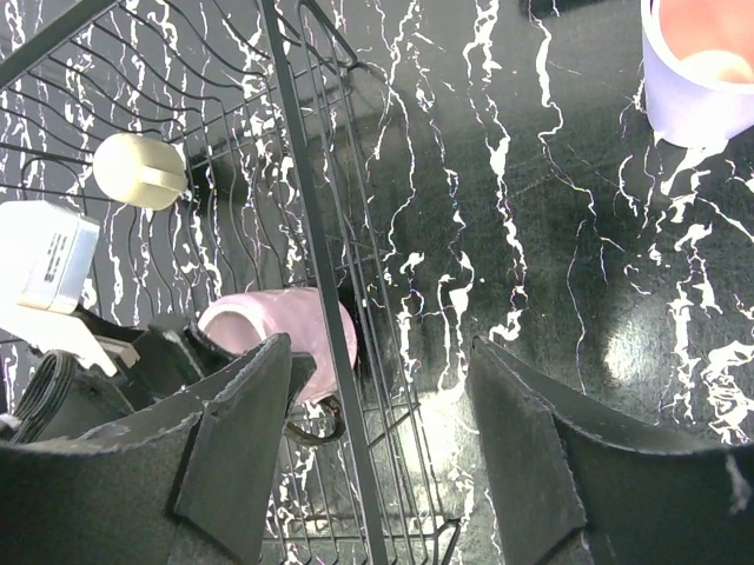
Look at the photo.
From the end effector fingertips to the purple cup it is 19.1 cm.
